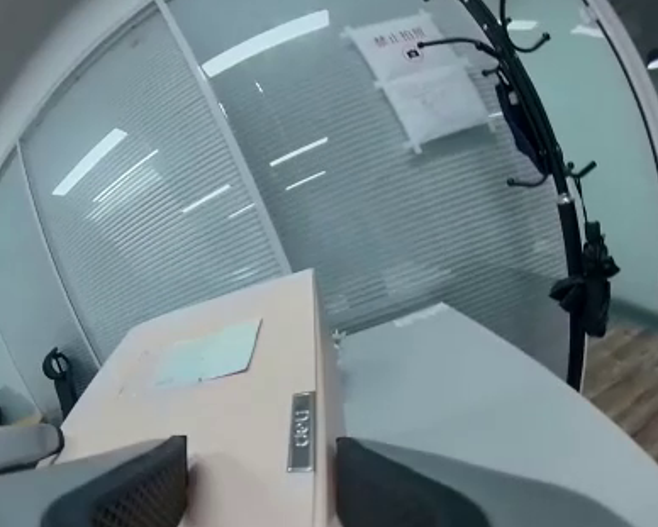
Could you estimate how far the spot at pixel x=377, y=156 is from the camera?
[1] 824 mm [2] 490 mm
1
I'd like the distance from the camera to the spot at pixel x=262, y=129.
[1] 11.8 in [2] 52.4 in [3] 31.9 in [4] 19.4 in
3
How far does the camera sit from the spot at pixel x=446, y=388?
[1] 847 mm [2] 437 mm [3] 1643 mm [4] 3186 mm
2
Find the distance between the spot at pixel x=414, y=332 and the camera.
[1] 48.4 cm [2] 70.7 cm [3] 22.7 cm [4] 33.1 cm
2
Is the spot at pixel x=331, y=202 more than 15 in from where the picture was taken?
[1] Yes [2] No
1
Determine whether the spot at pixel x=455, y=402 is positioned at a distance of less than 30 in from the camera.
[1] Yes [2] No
1
